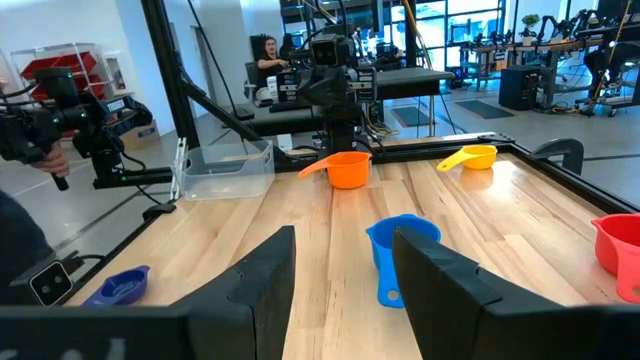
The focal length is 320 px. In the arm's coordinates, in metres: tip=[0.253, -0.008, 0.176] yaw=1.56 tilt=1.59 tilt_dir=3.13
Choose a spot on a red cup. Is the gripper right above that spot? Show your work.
Red cup: pixel (618, 226)
Going straight down, the gripper lands: below the image
Gap right in the image ≈ 0.311 m
Gap up in the image ≈ 0.220 m
Image right, in the arm's axes = (cos(yaw), sin(yaw)) = (cos(1.56), sin(1.56)) = (0.011, 1.000)
Image up, in the arm's axes = (-sin(yaw), cos(yaw)) = (-1.000, 0.011)
Move = gap right × image right + gap up × image up = 0.311 × (0.011, 1.000) + 0.220 × (-1.000, 0.011) = (-0.217, 0.313) m
Goal = tip + move = (0.253, -0.008) + (-0.217, 0.313) = (0.036, 0.305) m
Distance to move = √((-0.217)² + 0.313²) = 0.381 m
Lined up (within 0.02 m)? 0.381 ≥ 0.02, so no
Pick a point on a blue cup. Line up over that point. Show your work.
Blue cup: pixel (381, 231)
Going straight down, the gripper lands: below the image
Gap right in the image ≈ 0.055 m
Gap up in the image ≈ 0.259 m
Image right, in the arm's axes = (cos(yaw), sin(yaw)) = (cos(1.56), sin(1.56)) = (0.011, 1.000)
Image up, in the arm's axes = (-sin(yaw), cos(yaw)) = (-1.000, 0.011)
Move = gap right × image right + gap up × image up = 0.055 × (0.011, 1.000) + 0.259 × (-1.000, 0.011) = (-0.258, 0.058) m
Goal = tip + move = (0.253, -0.008) + (-0.258, 0.058) = (-0.005, 0.050) m
Distance to move = √((-0.258)² + 0.058²) = 0.264 m
Lined up before the move (within 0.02 m)? 0.264 ≥ 0.02, so no
